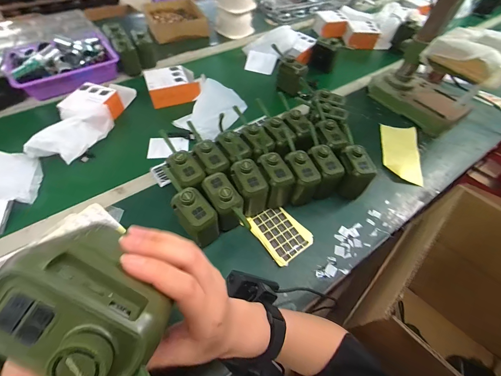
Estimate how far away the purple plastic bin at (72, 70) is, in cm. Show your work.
Endpoints: (7, 79), (115, 52)
True span ≈ 33.5 cm
Span in the image = √((115 - 7)² + (79 - 52)²) = 111 px
Focal length ≈ 250 px
Distance from the camera = focal length · true span / span in the image = 250 · 33.5 / 111 = 75.5 cm
